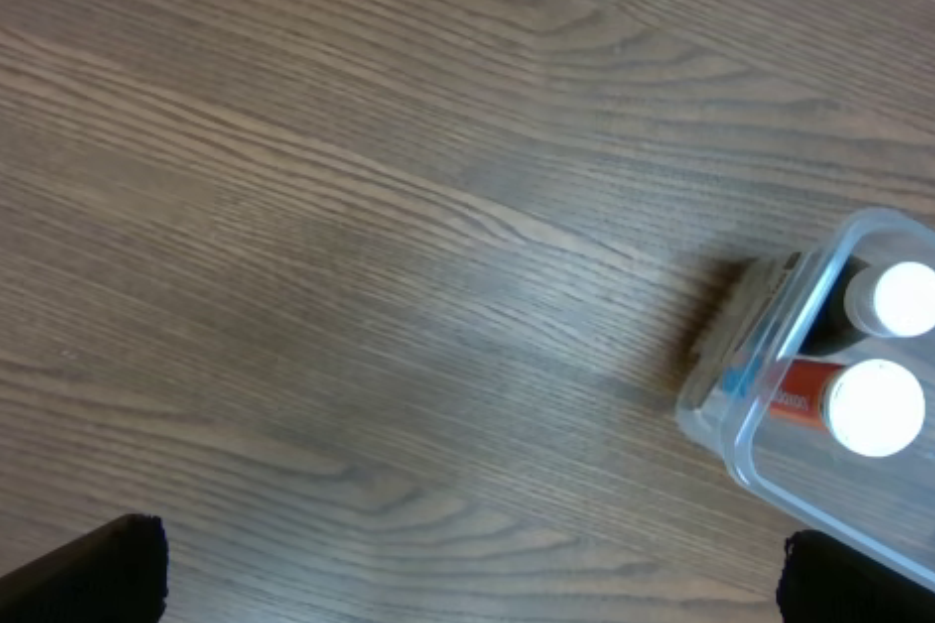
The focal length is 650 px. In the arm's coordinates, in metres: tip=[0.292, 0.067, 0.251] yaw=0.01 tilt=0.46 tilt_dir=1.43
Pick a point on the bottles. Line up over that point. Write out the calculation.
Bottles: pixel (876, 407)
Going straight down, the gripper lands at: (434, 385)
Error right in the image ~ 0.152 m
Error up in the image ~ 0.005 m (measured parallel to the ground, though from here the point appears below the landing spot)
Image right, in the arm's axes = (cos(yaw), sin(yaw)) = (cos(0.01), sin(0.01)) = (1.000, 0.010)
Image up, in the arm's axes = (-sin(yaw), cos(yaw)) = (-0.010, 1.000)
Move = error right * image right + error up * image up = 0.152 * (1.000, 0.010) + 0.005 * (-0.010, 1.000) = (0.152, 0.007) m
Target = tip + move = (0.292, 0.067) + (0.152, 0.007) = (0.444, 0.074) m
Distance to move = sqrt(0.152**2 + 0.007**2) = 0.152 m
Lined up already (within 0.02 m)? 0.152 >= 0.02, so no
